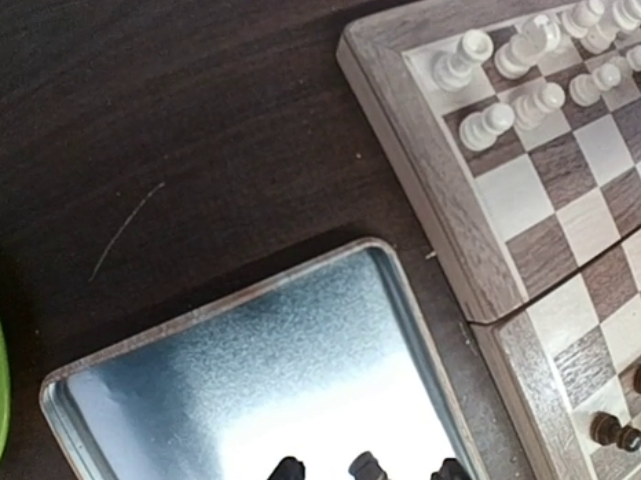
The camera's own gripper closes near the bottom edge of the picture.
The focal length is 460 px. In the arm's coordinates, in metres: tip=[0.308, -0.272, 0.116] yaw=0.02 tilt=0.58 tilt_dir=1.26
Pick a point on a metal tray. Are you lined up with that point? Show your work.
Metal tray: pixel (311, 366)
Spot straight below the gripper: (319, 388)
Gap right in the picture ≈ -0.004 m
Gap up in the picture ≈ 0.010 m
Picture right, in the arm's axes = (cos(yaw), sin(yaw)) = (cos(0.02), sin(0.02)) = (1.000, 0.020)
Picture up, in the arm's axes = (-sin(yaw), cos(yaw)) = (-0.020, 1.000)
Move = gap right * picture right + gap up * picture up = -0.004 * (1.000, 0.020) + 0.010 * (-0.020, 1.000) = (-0.004, 0.010) m
Target = tip + move = (0.308, -0.272) + (-0.004, 0.010) = (0.304, -0.262) m
Distance to move = sqrt((-0.004)^2 + 0.010^2) = 0.011 m
Lined up (within 0.02 m)? 0.011 < 0.02, so yes
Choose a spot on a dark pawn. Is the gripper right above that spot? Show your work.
Dark pawn: pixel (607, 431)
Spot straight below the gripper: (319, 388)
Gap right in the picture ≈ 0.131 m
Gap up in the picture ≈ -0.026 m
Picture right, in the arm's axes = (cos(yaw), sin(yaw)) = (cos(0.02), sin(0.02)) = (1.000, 0.020)
Picture up, in the arm's axes = (-sin(yaw), cos(yaw)) = (-0.020, 1.000)
Move = gap right * picture right + gap up * picture up = 0.131 * (1.000, 0.020) + (-0.026) * (-0.020, 1.000) = (0.132, -0.023) m
Target = tip + move = (0.308, -0.272) + (0.132, -0.023) = (0.440, -0.295) m
Distance to move = sqrt(0.132^2 + (-0.023)^2) = 0.134 m
Lined up (within 0.02 m)? 0.134 >= 0.02, so no
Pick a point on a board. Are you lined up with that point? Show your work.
Board: pixel (577, 233)
Spot straight below the gripper: (319, 388)
Gap right in the picture ≈ 0.114 m
Gap up in the picture ≈ 0.069 m
Picture right, in the arm's axes = (cos(yaw), sin(yaw)) = (cos(0.02), sin(0.02)) = (1.000, 0.020)
Picture up, in the arm's axes = (-sin(yaw), cos(yaw)) = (-0.020, 1.000)
Move = gap right * picture right + gap up * picture up = 0.114 * (1.000, 0.020) + 0.069 * (-0.020, 1.000) = (0.113, 0.071) m
Target = tip + move = (0.308, -0.272) + (0.113, 0.071) = (0.421, -0.201) m
Distance to move = sqrt(0.113^2 + 0.071^2) = 0.133 m
Lined up (within 0.02 m)? 0.133 >= 0.02, so no
